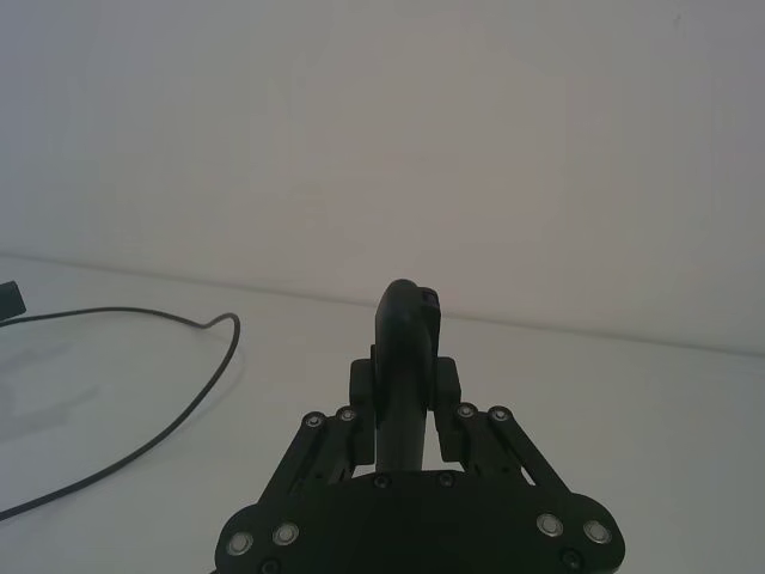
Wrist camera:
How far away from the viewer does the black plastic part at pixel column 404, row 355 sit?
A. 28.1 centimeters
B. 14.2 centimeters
B. 14.2 centimeters
